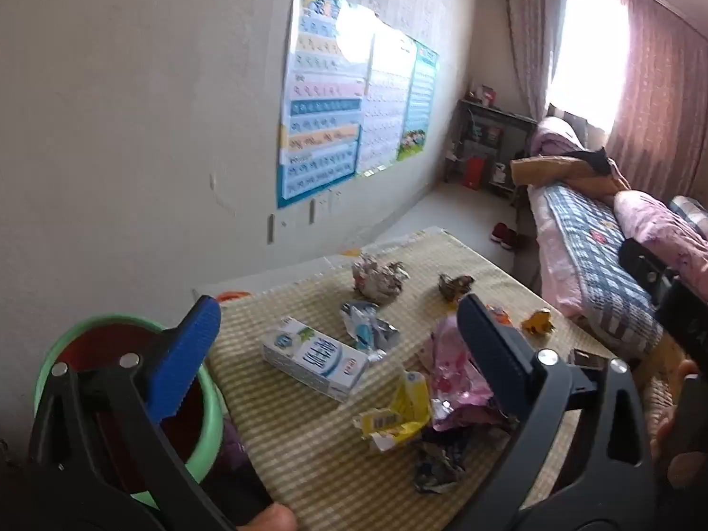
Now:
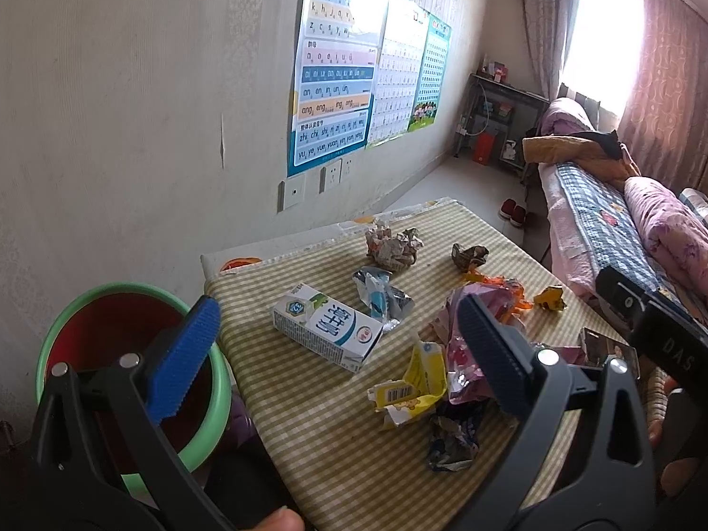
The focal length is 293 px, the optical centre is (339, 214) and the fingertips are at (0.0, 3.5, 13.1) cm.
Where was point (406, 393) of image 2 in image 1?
[392, 420]
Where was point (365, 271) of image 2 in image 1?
[351, 305]
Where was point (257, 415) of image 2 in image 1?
[249, 442]
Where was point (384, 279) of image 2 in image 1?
[370, 312]
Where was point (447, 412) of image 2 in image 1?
[432, 438]
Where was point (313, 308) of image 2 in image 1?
[300, 341]
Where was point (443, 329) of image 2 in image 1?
[428, 359]
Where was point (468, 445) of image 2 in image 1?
[453, 469]
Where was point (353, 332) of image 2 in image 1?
[338, 364]
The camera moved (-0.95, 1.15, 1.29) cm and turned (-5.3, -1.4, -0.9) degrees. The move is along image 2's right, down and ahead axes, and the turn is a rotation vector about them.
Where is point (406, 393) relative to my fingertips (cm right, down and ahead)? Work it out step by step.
In image 1: (392, 420)
Lens distortion: too large to triangulate
Depth ≈ 24.1 cm
Right of the camera ≈ 6.6 cm
Down from the camera ≈ 17.4 cm
From the fingertips = (right, down, depth) - fingertips = (6.6, 17.4, 24.1) - (0.0, 3.5, 13.1) = (6.6, 13.9, 11.0) cm
Would closing now pinch that exact spot? no
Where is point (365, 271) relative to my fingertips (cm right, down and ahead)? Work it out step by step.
In image 1: (351, 305)
Lens distortion: small
Corrected for the turn = (351, 305) rotated by (5.3, 1.4, 0.9) degrees = (357, 276)
Disparity in x = 357 - 365 = -8 px, too small to triangulate
Depth ≈ 36.4 cm
Right of the camera = (x - centre x) · depth / focal length = (365 - 339) · 36.4 / 293 = 3.2 cm
Down from the camera = (y - centre y) · depth / focal length = (271 - 214) · 36.4 / 293 = 7.1 cm
From the fingertips = (right, down, depth) - fingertips = (3.2, 7.1, 36.4) - (0.0, 3.5, 13.1) = (3.2, 3.6, 23.3) cm
Would closing now pinch that exact spot? no
